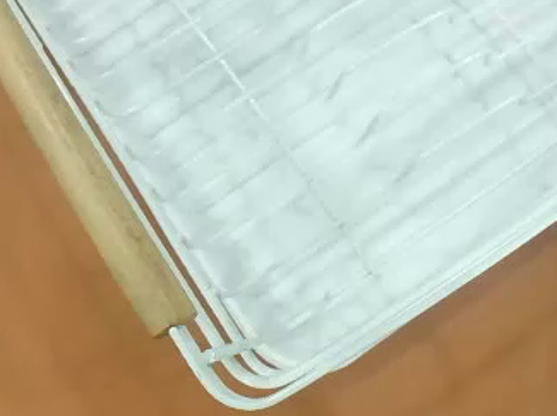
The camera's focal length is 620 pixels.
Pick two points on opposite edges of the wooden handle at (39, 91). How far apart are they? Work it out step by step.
Real size ≈ 1.3 cm
Opposite edges: (16, 106), (53, 83)
Size in pixels = √((53 - 16)² + (106 - 83)²) = 44 px
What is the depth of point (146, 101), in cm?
31.3
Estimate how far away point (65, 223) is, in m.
0.313
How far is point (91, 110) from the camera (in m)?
0.311
